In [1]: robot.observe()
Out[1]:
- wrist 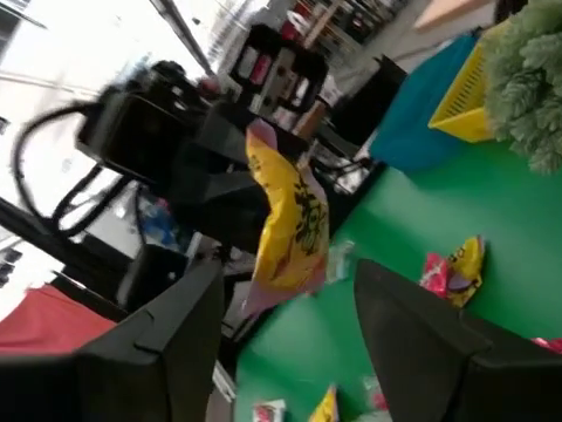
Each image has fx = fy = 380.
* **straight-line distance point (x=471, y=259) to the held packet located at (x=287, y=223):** 29.1 centimetres
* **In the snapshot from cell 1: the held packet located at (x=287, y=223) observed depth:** 12.5 centimetres
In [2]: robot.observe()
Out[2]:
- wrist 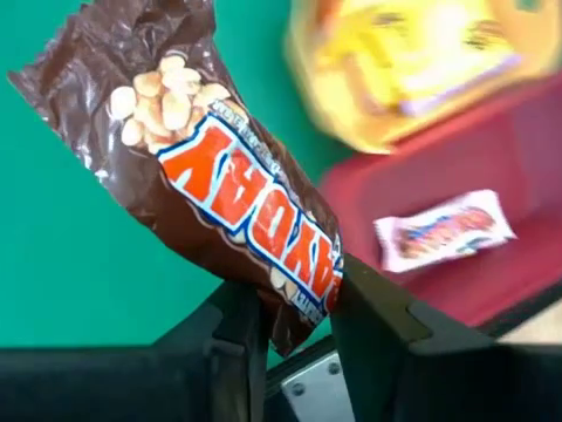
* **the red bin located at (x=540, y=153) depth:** 30.2 centimetres
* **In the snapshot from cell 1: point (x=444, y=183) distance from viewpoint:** 49.1 centimetres
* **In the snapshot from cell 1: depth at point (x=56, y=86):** 365.7 centimetres
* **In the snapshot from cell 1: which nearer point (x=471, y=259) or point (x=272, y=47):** point (x=272, y=47)
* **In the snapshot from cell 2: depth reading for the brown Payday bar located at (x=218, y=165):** 7.0 centimetres
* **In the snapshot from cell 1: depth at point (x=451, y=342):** 6.6 centimetres
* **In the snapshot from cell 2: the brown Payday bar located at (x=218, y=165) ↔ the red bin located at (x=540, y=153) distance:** 31.5 centimetres
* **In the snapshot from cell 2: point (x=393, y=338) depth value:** 6.4 centimetres
